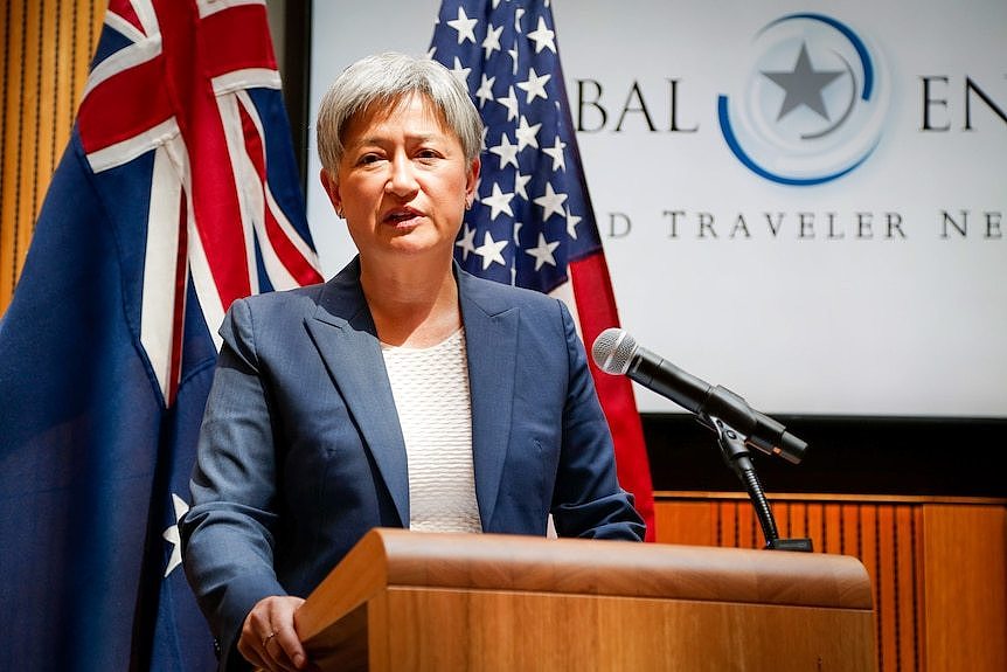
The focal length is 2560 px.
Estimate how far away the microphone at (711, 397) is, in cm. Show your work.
Edge pixels: (594, 342), (806, 449)
True size across the view ≈ 23.0 cm
Apparent size = √((806 - 594)² + (449 - 342)²) = 237 px
Depth = focal length · true size / apparent size = 2560 · 23.0 / 237 = 248.4 cm
